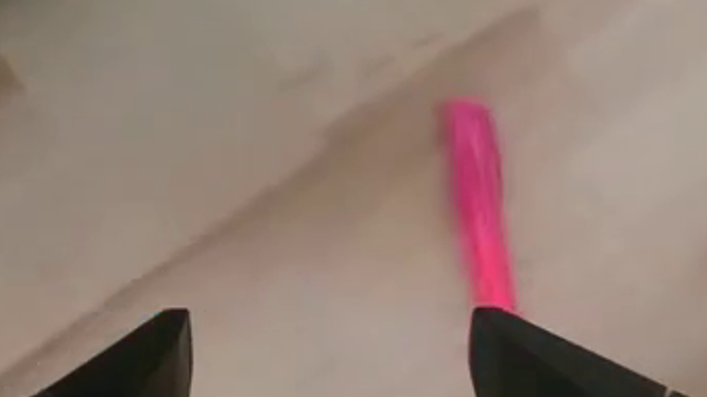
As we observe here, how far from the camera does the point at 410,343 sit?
217mm

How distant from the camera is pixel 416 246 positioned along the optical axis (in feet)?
0.699

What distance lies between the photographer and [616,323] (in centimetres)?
22.2

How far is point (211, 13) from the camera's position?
0.198 metres

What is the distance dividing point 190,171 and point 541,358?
14.1 centimetres

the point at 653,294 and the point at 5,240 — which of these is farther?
the point at 653,294

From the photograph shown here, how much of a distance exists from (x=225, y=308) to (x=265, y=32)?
0.086m

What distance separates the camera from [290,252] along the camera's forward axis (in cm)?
20.9

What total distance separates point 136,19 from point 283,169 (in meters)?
0.063

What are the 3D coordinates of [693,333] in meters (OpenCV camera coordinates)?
(0.107, 0.043, 0.225)

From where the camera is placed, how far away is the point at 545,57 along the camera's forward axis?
8.21 inches

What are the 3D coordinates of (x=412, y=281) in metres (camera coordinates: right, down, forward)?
(0.018, 0.026, 0.214)

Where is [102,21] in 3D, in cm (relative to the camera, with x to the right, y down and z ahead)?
(-7.5, -5.3, 19.5)

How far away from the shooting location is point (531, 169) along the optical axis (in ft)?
0.698

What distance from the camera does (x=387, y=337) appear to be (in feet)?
0.709

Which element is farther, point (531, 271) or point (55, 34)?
point (531, 271)

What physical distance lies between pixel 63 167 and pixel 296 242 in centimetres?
7.6

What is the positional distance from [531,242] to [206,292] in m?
0.102

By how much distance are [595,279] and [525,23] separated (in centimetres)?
8.2

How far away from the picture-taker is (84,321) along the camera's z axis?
0.677 feet
